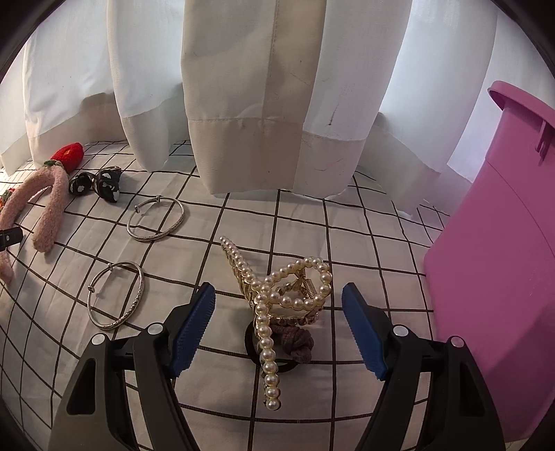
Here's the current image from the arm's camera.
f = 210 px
* **the surface at <368, 236> farther than the surface at <363, 87> by (millimeters):** 62
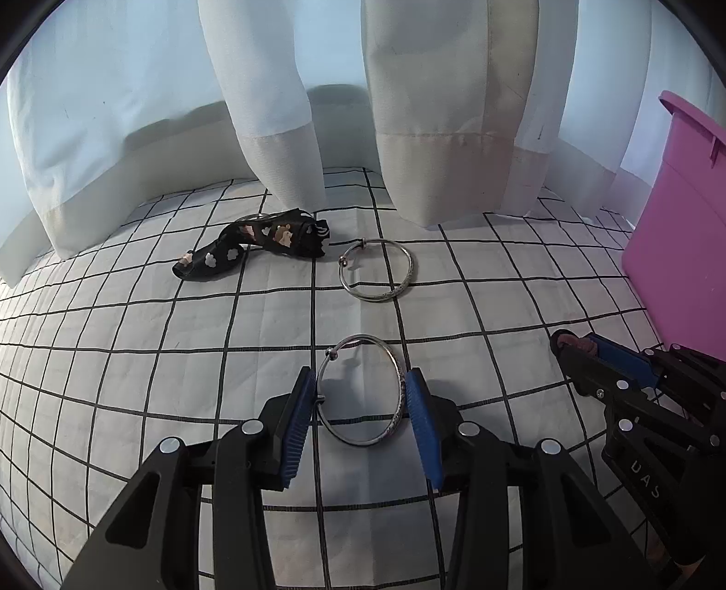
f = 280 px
* **the surface at <470, 230> farther than the surface at <269, 93> by (millimeters):** 68
